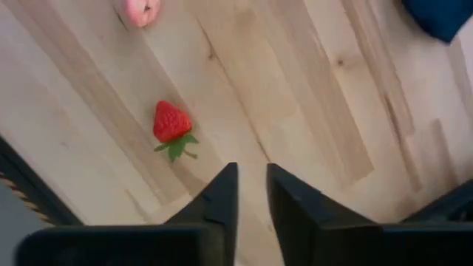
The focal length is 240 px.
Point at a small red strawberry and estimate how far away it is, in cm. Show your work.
Position in the image: (173, 123)
Endpoints: (154, 132), (191, 129)
Size in the image = sqrt((191 - 154)^2 + (132 - 129)^2) = 37 px
True size: about 3.2 cm
Distance from the camera = focal length * true size / size in the image = 240 * 3.2 / 37 = 20.8 cm
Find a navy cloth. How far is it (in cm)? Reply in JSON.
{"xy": [440, 15], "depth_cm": 22.5}
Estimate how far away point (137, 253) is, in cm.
3.5
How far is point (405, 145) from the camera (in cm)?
25.7
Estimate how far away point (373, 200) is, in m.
0.268
